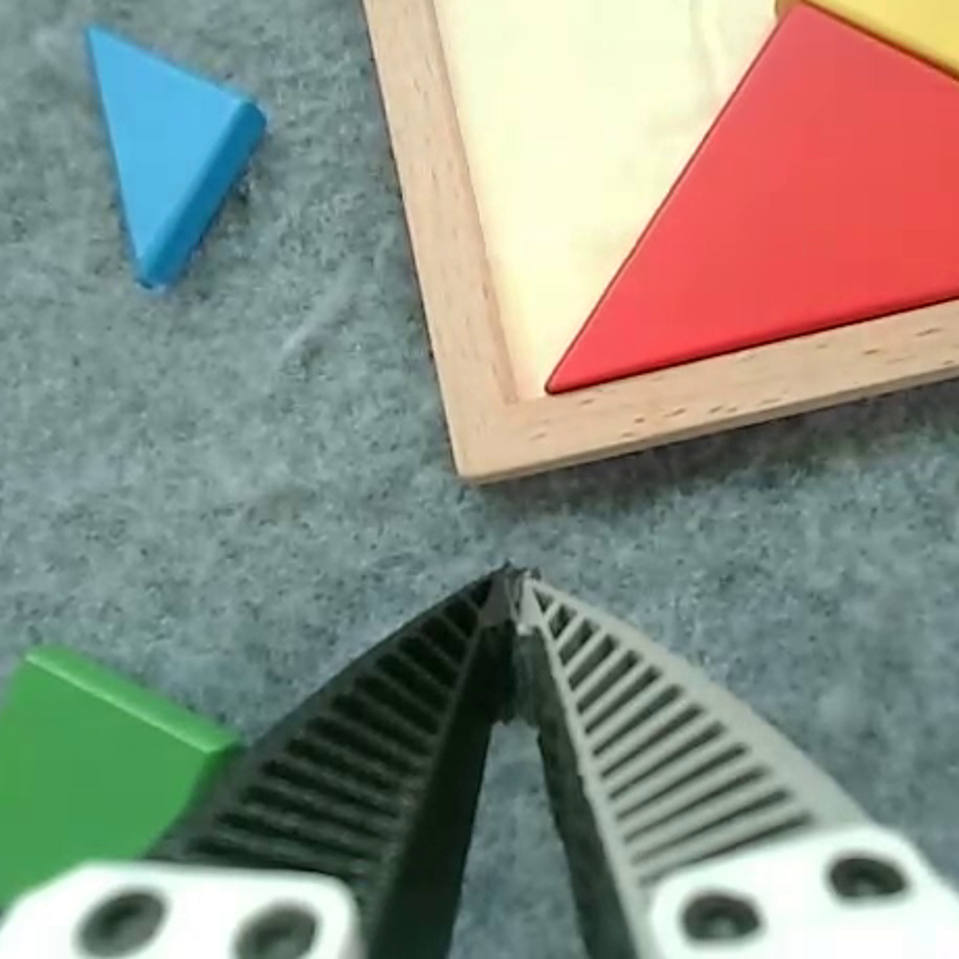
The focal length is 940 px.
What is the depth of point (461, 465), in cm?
13.5
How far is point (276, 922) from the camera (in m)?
0.07
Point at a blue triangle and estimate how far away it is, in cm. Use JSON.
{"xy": [186, 134], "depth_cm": 15.0}
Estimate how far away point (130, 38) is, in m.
0.16
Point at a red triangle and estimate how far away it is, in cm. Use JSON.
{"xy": [864, 186], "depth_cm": 13.1}
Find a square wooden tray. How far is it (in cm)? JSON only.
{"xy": [507, 436], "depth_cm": 13.4}
